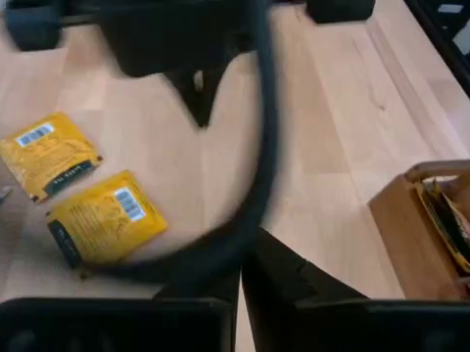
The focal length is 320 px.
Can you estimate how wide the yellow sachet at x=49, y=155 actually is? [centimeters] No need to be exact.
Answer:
6 cm
